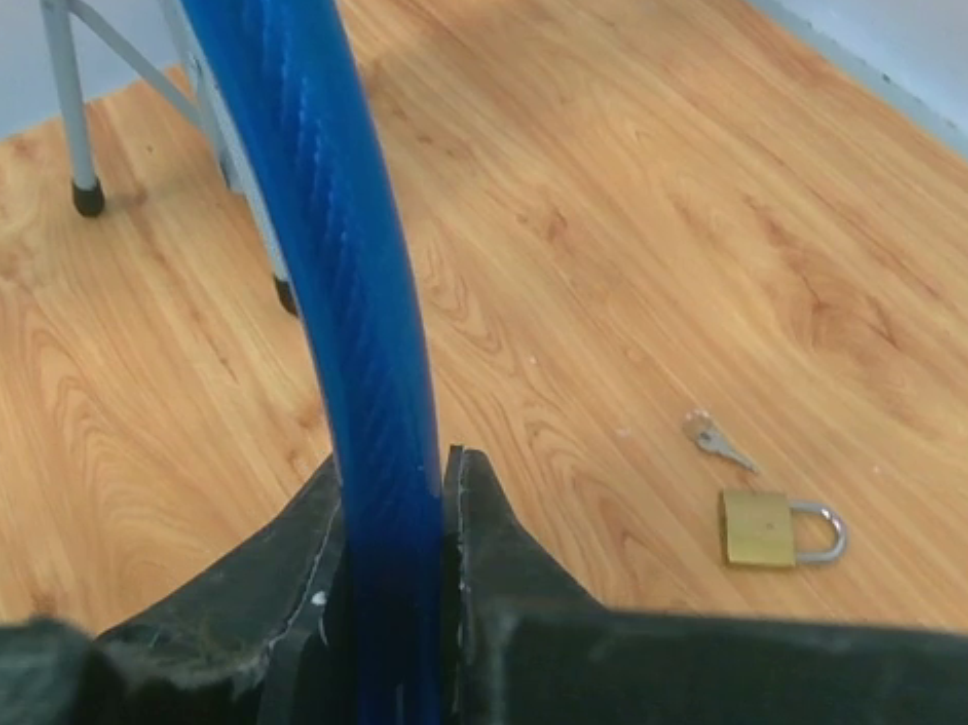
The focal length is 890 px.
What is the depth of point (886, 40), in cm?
59.3
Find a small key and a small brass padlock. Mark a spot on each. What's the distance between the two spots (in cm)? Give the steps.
Small key: pixel (710, 438), depth ≈ 45.5 cm
Small brass padlock: pixel (757, 514), depth ≈ 42.2 cm
Difference across the image ≈ 3.6 cm
Depth difference = 45.5 − 42.2 = 3.3 cm
Distance = √(difference across the image² + depth difference²) = √(3.6² + 3.3²) = 4.9 cm
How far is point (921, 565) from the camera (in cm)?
41.2
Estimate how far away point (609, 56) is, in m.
0.62
